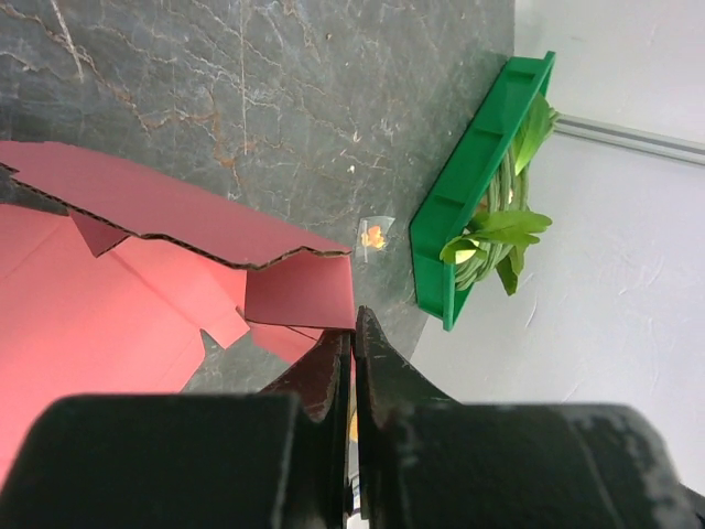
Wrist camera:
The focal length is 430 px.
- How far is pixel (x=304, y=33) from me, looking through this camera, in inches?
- around 9.2 in
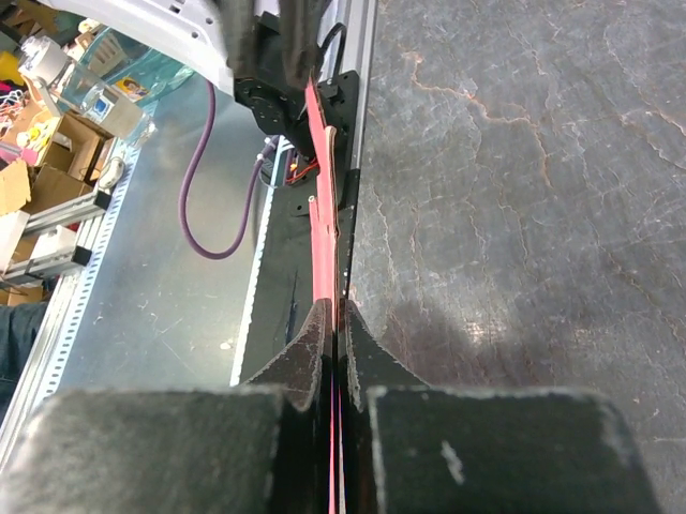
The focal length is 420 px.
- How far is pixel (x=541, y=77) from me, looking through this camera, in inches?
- around 15.2 in
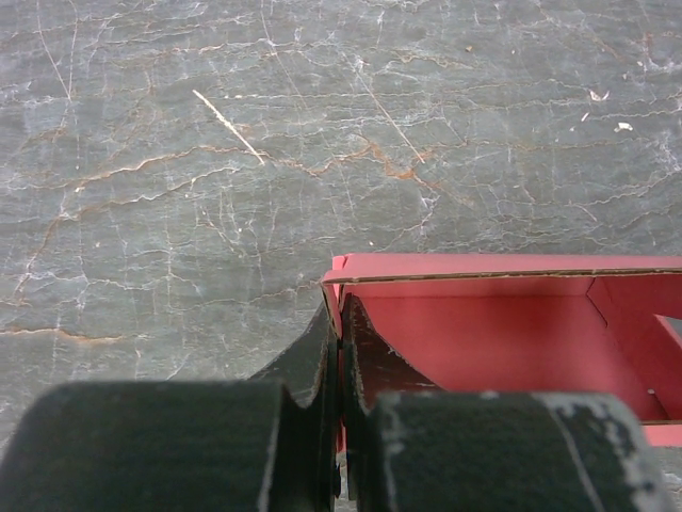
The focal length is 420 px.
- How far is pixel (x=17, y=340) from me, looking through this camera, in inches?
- around 7.8 in
